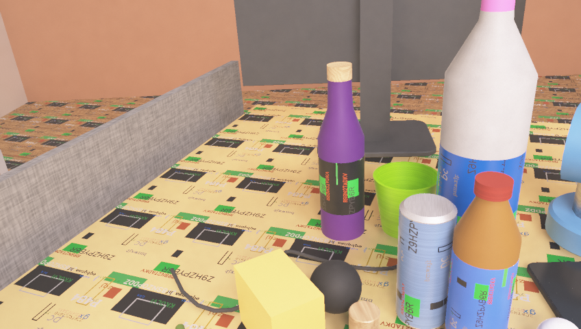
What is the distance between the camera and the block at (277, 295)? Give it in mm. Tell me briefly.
The camera is 444 millimeters from the block at (277, 295).

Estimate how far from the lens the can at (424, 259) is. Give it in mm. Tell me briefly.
The camera is 448 millimeters from the can at (424, 259).

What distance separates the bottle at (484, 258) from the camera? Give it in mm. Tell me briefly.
Its depth is about 401 millimeters.

